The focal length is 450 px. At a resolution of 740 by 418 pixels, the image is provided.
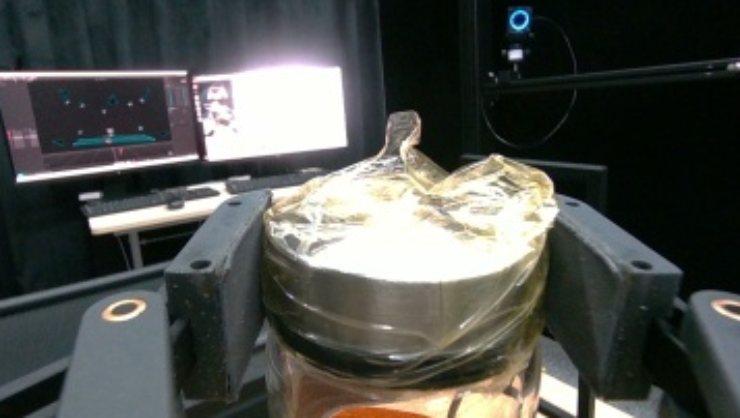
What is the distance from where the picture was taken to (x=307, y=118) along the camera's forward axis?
2071 millimetres

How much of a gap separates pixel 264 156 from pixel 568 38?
134.3 cm

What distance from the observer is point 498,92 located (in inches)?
56.02

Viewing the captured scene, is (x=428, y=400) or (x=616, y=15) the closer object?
(x=428, y=400)

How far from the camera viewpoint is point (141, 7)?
190.6 cm

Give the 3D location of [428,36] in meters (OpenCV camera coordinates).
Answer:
(0.184, -0.556, 1.436)

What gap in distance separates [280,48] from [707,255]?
1.931m

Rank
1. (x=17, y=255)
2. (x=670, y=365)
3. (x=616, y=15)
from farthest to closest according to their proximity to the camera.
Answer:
(x=17, y=255)
(x=616, y=15)
(x=670, y=365)

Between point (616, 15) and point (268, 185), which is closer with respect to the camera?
point (616, 15)

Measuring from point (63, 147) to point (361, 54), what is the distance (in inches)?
58.65

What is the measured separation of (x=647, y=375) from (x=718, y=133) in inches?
45.67

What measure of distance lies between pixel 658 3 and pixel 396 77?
0.722 m

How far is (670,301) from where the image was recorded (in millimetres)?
73

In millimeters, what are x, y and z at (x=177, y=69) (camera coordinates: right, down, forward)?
(-829, -601, 1881)

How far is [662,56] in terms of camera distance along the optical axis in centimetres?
109.1

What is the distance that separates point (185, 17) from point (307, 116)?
2.398 feet

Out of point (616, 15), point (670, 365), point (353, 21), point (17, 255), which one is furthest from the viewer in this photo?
point (353, 21)

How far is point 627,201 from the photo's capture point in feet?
3.870

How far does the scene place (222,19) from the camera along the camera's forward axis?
212.4cm

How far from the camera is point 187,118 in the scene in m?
1.921

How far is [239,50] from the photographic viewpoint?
2.156 m

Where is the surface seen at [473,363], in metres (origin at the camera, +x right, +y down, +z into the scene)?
(0.017, 0.026, 0.077)

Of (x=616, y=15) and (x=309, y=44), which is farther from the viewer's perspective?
(x=309, y=44)
